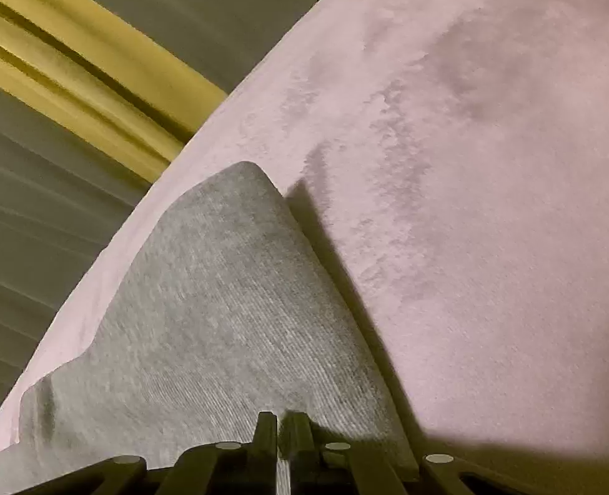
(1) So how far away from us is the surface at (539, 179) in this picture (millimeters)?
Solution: 155 mm
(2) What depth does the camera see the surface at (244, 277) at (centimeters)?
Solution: 18.5 cm
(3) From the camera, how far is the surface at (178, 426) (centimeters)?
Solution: 18.2 cm
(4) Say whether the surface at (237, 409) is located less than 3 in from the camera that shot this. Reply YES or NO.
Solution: NO
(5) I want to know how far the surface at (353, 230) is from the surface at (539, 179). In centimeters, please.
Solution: 8.7 cm
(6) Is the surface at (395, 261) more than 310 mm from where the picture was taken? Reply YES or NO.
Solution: NO
